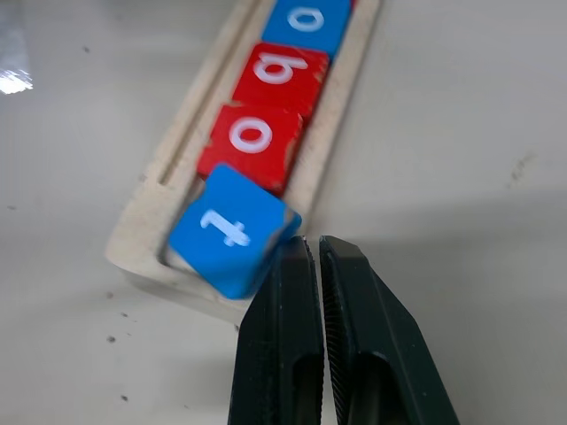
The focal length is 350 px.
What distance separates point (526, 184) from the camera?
129mm

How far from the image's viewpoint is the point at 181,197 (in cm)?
12.2

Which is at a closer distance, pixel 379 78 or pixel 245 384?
pixel 245 384

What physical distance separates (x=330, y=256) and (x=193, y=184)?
0.064 metres

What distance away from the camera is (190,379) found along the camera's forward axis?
0.115m

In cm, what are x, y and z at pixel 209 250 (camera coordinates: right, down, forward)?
(-2.1, 1.1, 10.5)

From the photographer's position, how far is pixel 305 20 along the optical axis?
0.141m

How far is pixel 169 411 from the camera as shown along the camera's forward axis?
11.2 cm

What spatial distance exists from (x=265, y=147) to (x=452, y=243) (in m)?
0.073

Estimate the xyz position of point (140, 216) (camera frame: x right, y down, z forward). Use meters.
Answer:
(-0.048, 0.001, 0.121)

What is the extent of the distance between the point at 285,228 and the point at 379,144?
57 millimetres

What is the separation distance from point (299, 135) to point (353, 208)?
33 millimetres

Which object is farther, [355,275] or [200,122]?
[200,122]

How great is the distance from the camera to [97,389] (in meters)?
0.116

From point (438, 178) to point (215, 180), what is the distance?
0.082m

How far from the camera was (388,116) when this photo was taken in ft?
0.449

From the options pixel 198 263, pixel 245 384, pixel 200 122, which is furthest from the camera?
pixel 200 122

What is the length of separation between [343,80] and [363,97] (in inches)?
0.44

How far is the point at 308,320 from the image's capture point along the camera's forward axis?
0.211 ft

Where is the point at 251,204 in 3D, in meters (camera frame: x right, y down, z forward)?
(-0.008, -0.003, 0.107)

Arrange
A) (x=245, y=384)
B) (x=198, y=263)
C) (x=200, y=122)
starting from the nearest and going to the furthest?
(x=245, y=384)
(x=198, y=263)
(x=200, y=122)

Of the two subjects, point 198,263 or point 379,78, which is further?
point 379,78

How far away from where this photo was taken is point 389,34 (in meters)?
0.149
